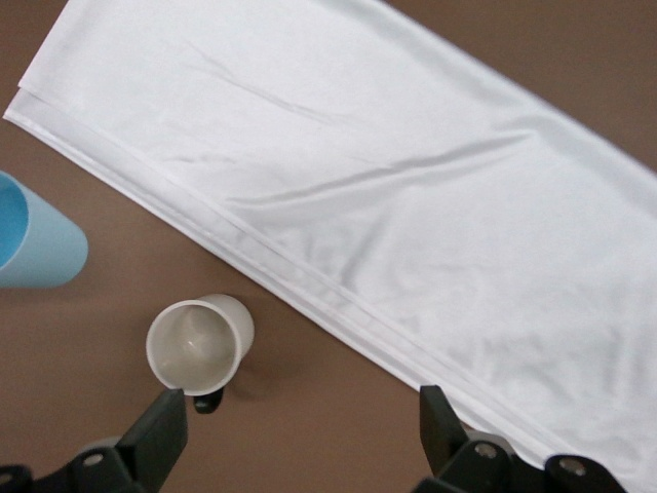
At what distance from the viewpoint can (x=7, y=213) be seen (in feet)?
1.277

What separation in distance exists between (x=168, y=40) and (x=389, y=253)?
1.152 feet

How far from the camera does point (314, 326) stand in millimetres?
455

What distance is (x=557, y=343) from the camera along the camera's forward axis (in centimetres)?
45.4

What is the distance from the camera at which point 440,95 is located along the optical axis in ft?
1.486

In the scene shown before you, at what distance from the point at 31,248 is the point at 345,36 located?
0.382 meters

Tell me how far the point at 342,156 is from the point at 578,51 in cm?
30.5

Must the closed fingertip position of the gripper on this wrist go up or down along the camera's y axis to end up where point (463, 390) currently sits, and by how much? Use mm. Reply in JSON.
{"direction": "down", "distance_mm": 99}

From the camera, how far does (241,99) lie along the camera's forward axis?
1.475 ft

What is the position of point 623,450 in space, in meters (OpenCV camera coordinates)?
(0.329, 0.227, 0.443)

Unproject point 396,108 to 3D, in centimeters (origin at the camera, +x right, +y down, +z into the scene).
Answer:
(7.4, -15.8, 45.0)

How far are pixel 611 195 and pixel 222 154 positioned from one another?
44.9cm

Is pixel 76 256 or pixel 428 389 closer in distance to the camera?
pixel 428 389

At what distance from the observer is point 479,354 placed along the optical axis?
449 millimetres

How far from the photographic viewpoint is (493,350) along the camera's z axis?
0.450m

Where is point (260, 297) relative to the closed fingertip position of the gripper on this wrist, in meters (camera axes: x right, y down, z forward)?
(-0.070, -0.004, 0.288)

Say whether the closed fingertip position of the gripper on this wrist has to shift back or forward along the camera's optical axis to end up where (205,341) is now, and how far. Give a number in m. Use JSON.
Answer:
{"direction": "forward", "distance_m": 0.257}

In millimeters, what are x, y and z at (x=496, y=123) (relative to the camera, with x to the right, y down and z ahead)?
(190, -143, 454)

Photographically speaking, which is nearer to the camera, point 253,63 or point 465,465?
point 465,465

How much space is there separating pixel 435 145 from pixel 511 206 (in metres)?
0.112

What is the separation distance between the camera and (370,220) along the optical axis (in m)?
0.450

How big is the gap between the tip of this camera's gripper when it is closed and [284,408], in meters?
0.321

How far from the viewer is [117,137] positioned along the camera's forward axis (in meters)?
0.450

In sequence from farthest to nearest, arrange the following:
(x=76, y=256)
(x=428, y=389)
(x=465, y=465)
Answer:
1. (x=76, y=256)
2. (x=428, y=389)
3. (x=465, y=465)

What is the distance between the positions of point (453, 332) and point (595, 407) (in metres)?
0.187

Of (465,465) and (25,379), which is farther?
(25,379)

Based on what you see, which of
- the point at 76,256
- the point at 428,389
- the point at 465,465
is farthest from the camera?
the point at 76,256
